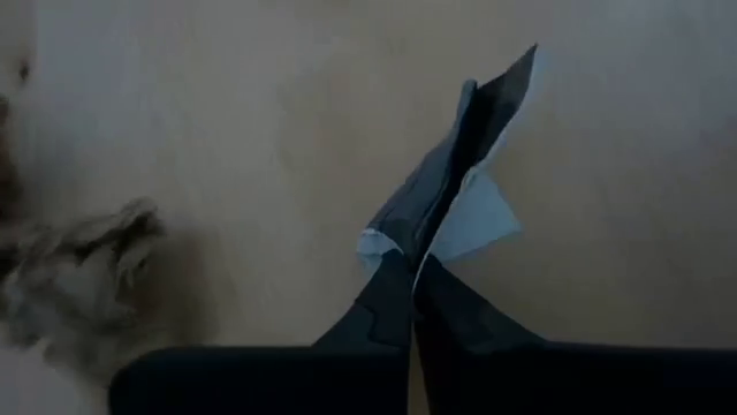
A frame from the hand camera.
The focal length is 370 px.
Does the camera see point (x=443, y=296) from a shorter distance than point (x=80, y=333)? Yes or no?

yes

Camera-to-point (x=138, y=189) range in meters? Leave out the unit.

0.134

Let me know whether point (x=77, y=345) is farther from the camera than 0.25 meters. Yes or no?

no

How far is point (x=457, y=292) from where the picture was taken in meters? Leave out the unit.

0.077

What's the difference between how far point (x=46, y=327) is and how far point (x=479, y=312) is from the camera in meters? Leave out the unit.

0.044

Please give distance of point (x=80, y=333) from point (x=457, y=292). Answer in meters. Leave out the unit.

0.119

